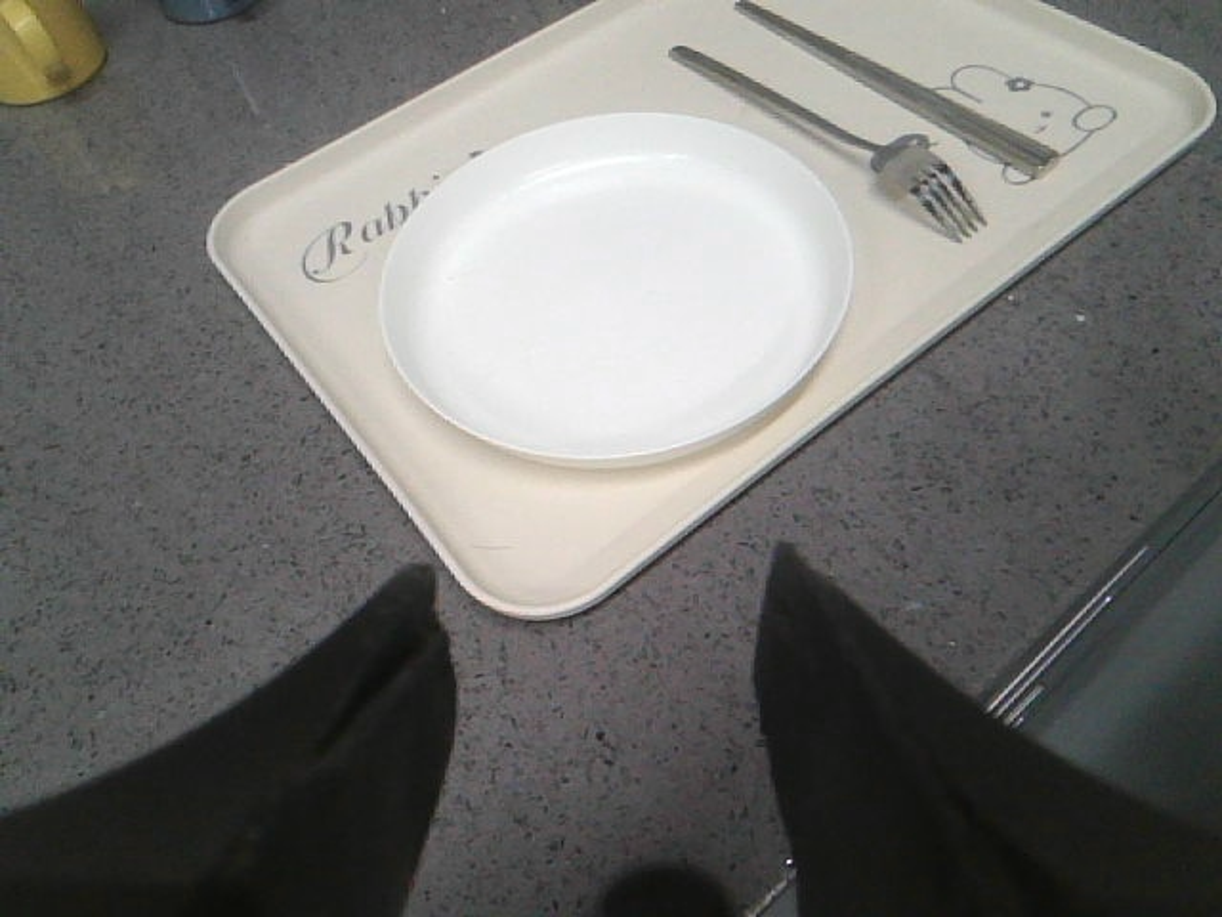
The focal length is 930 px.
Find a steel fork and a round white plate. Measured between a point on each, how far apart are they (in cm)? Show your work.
Steel fork: at (905, 163), depth ≈ 38.8 cm
Round white plate: at (617, 285), depth ≈ 37.8 cm
Difference in the image plane ≈ 13.0 cm
Depth difference = 38.8 - 37.8 = 1.0 cm
Straight-line distance = √(difference in the image plane² + depth difference²) = √(13.0² + 1.0²) = 13.0 cm
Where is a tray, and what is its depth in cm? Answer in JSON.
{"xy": [537, 539], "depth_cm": 31.6}
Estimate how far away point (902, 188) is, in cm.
39.3
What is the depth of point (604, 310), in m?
0.37
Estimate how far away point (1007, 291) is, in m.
0.36
